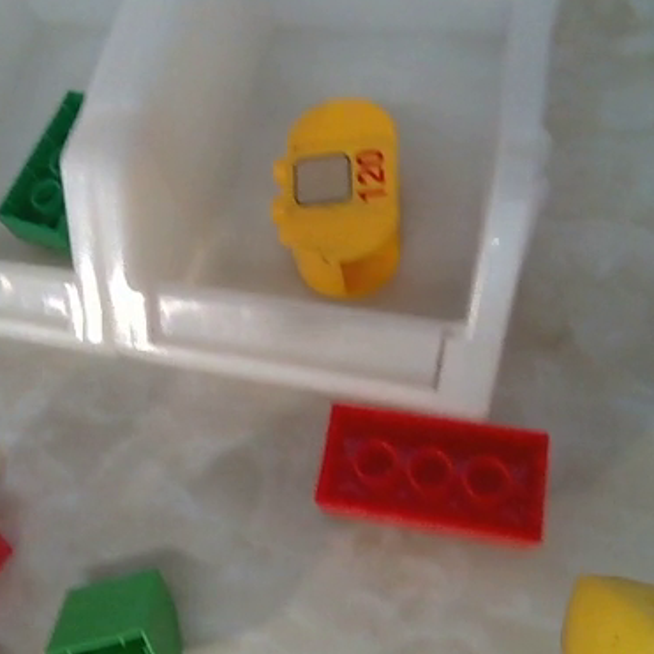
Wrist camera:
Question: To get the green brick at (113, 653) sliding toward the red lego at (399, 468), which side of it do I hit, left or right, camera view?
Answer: left

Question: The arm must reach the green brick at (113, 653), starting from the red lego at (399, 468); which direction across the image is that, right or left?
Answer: left

